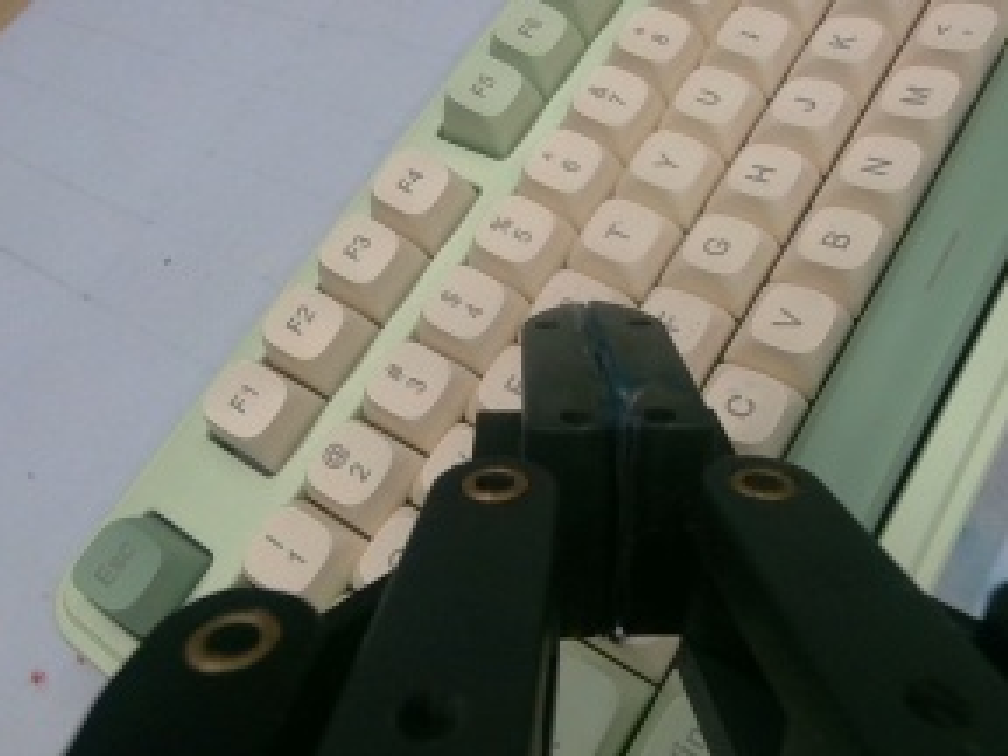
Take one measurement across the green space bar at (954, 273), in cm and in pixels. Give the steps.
Actual size ≈ 1.7 cm
Edge pixels: (901, 247), (992, 292)
Apparent size = √((992 - 901)² + (292 - 247)²) = 102 px
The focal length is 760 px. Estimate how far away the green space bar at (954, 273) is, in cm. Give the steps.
Distance = focal length × actual size / apparent size = 760 × 1.7 / 102 = 12.7 cm
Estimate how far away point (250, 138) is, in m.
0.242
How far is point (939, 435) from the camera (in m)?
0.128
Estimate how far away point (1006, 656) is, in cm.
6.2
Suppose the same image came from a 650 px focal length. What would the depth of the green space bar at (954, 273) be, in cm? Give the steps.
Distance = focal length × actual size / apparent size = 650 × 1.7 / 102 = 10.8 cm
